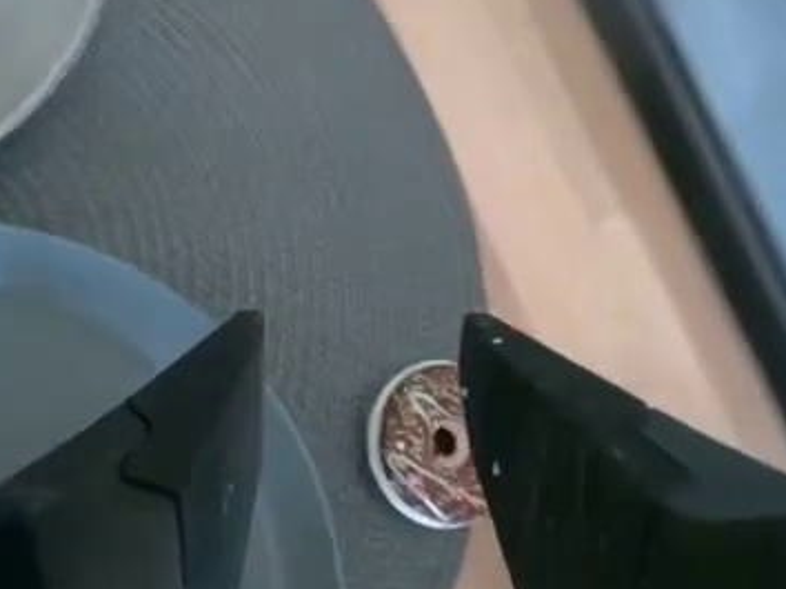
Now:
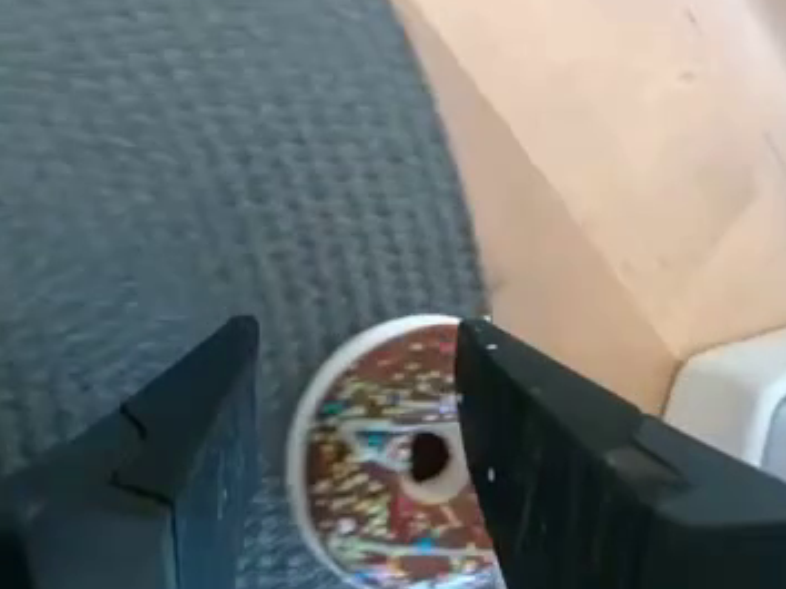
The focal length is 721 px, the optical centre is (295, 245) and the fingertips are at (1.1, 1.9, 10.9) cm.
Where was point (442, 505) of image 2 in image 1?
[453, 469]
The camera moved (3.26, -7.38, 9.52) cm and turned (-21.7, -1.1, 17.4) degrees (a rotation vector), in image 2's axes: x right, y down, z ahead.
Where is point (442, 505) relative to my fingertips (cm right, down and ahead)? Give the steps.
Same point in image 1: (453, 469)
Lens distortion: small
Corrected for the turn = (453, 469) rotated by (21.7, 1.1, -17.4) degrees = (480, 136)
Disparity in y = 136 − 505 = -369 px
Pixels from centre = 136 − 245 = -109 px
Depth = (focal length × move down − pixels from centre × move ahead) ÷ disparity = (721 × (-7.38) − (-109) × 9.52) ÷ (-369) = (-5320.98 − (-1037.68)) ÷ (-369) = -4283.3 ÷ (-369) = 11.6 cm
Right of the camera = (x − centre x) × depth ÷ focal length = (442 − 295) × 11.6 ÷ 721 = 2.4 cm
Down from the camera = (y − centre y) × depth ÷ focal length = (505 − 245) × 11.6 ÷ 721 = 4.2 cm
Offset = (right, down, depth) − fingertips = (2.4, 4.2, 11.6) − (1.1, 1.9, 10.9) = (1.3, 2.3, 0.7) cm
Is that point where the fingertips would close? no
